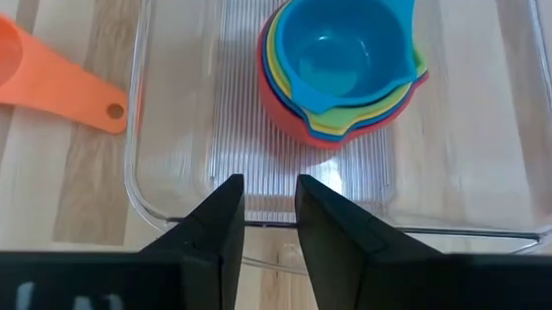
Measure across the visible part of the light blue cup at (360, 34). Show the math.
Real size ≈ 6.6 cm
Opposite edges: (276, 34), (411, 34)
Size in the image = 411 - 276 = 135 px
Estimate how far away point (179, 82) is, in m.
0.236
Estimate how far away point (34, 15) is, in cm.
25.1
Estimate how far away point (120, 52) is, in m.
0.242
